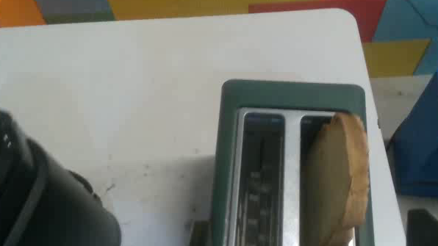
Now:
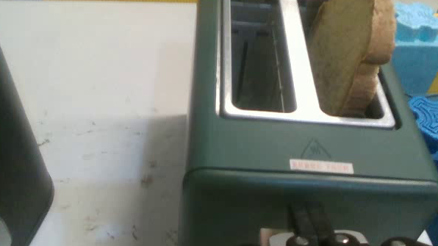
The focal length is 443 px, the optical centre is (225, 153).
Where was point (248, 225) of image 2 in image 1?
out of view
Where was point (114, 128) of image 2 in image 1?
[163, 170]
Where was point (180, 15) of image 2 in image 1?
[220, 32]
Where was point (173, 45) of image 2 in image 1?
[213, 72]
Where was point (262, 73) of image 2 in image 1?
[276, 162]
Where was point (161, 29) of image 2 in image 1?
[202, 52]
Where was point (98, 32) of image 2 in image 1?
[148, 61]
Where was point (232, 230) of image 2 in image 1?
out of view
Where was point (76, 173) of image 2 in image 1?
[136, 217]
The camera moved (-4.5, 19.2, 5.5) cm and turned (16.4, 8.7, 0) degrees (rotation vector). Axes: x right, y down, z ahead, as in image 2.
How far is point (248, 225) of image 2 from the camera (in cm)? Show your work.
In image 1: out of view, so can't triangulate
Estimated depth ≈ 22.1 cm
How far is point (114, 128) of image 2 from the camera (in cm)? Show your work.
In image 1: (163, 170)
Lens distortion: small
Corrected for the turn = (163, 170) rotated by (-16.4, -8.7, 0) degrees = (86, 305)
Disparity in y = 305 - 128 = 177 px
Pixels from centre = 305 - 153 = 152 px
Depth = (focal length × move down - pixels from centre × move ahead) / disparity = (443 × 19.2 - 152 × 5.5) / 177 = (8505.6 - 836) / 177 = 7669.6 / 177 = 43.3 cm
